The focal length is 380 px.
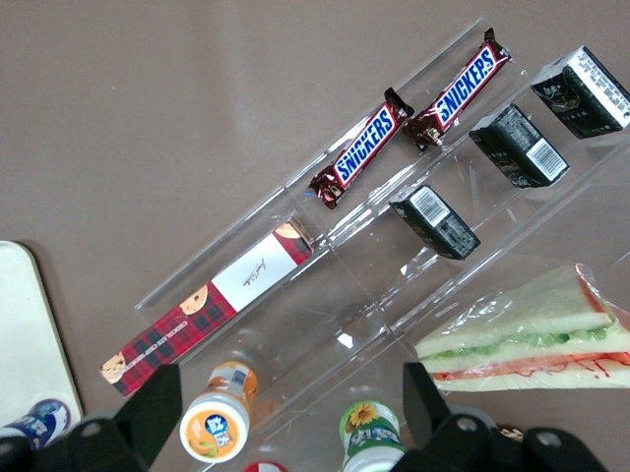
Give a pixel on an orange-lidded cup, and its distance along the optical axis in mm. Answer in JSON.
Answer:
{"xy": [216, 425], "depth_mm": 306}

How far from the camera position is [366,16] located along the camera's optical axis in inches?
17.13

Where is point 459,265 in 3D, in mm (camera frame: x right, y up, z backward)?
(170, -36, -461)

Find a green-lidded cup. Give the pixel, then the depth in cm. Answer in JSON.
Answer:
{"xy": [372, 430], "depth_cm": 28.6}

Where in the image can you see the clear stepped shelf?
(393, 285)

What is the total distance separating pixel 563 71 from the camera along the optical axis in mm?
307

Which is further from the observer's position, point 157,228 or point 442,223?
point 157,228

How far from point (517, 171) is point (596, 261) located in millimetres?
225

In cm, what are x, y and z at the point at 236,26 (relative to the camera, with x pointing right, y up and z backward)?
(-9.6, 24.5, -43.8)

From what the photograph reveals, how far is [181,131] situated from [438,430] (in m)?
0.44

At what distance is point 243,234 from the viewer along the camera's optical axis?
461mm

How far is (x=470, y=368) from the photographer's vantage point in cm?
28.7

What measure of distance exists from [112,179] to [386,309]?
0.37m

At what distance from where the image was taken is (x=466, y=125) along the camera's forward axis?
44.0 centimetres

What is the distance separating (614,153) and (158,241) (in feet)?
1.82

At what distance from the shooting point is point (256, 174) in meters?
0.46

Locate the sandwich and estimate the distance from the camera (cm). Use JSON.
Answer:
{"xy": [528, 334], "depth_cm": 24.7}

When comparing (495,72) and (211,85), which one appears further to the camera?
(211,85)

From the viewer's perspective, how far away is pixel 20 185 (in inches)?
18.08

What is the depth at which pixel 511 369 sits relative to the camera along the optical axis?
262mm
